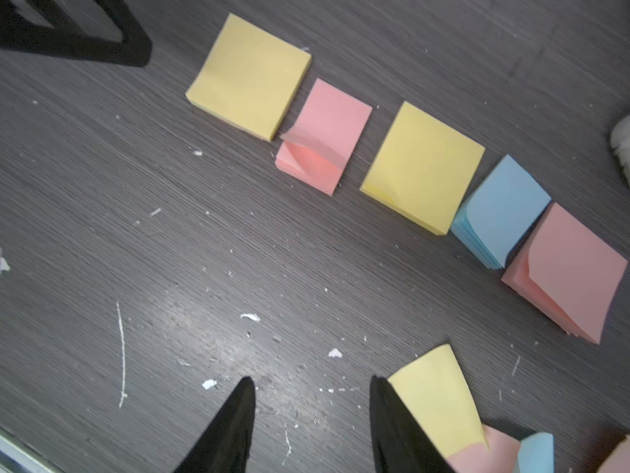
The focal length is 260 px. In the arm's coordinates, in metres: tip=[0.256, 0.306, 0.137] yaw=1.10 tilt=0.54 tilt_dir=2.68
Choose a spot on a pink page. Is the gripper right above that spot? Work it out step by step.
Pink page: pixel (319, 143)
Spot straight below the gripper: (319, 317)
Error right in the picture: about -0.001 m
Error up in the picture: about 0.130 m
Picture right, in the arm's axes = (cos(yaw), sin(yaw)) = (cos(1.10), sin(1.10)) = (0.454, 0.891)
Picture up, in the arm's axes = (-sin(yaw), cos(yaw)) = (-0.891, 0.454)
Move = error right * picture right + error up * picture up = -0.001 * (0.454, 0.891) + 0.130 * (-0.891, 0.454) = (-0.116, 0.058) m
New position = tip + move = (0.256, 0.306) + (-0.116, 0.058) = (0.140, 0.364) m
Distance to move = sqrt((-0.116)^2 + 0.058^2) = 0.130 m
Lined up (within 0.02 m)? 0.130 >= 0.02, so no
